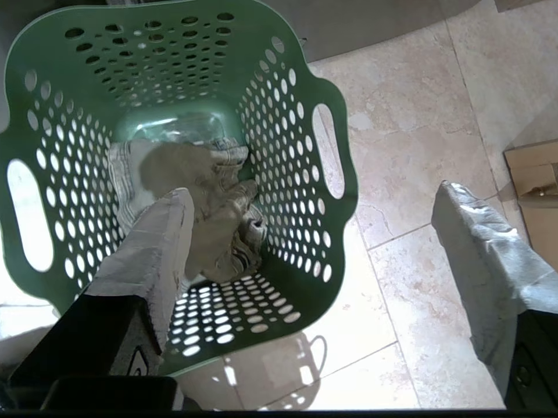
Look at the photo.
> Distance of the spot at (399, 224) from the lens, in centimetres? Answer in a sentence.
The range from the camera to the spot at (399, 224) is 79.6 centimetres.
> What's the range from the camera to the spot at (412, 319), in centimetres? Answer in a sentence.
The spot at (412, 319) is at a depth of 80.2 centimetres.
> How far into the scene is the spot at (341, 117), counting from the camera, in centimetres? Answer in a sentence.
The spot at (341, 117) is at a depth of 37.2 centimetres.
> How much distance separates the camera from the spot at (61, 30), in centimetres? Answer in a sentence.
Looking through the camera, the spot at (61, 30) is about 38.9 centimetres away.
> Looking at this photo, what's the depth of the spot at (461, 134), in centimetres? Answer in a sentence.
The camera is separated from the spot at (461, 134) by 83.3 centimetres.
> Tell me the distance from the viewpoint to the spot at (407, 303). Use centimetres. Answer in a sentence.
The depth of the spot at (407, 303) is 79.9 centimetres.
